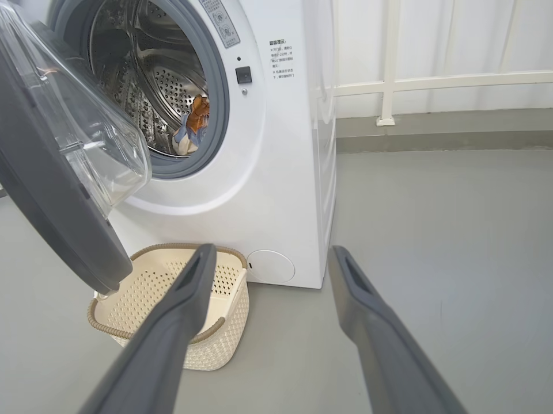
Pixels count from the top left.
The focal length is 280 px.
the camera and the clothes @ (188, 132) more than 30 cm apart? yep
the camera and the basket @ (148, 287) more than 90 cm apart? nope
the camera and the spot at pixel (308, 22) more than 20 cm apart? yep
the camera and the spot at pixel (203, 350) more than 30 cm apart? yep
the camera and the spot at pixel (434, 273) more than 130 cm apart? nope
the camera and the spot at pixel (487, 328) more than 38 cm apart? yep
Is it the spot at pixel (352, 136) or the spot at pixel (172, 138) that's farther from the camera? the spot at pixel (352, 136)
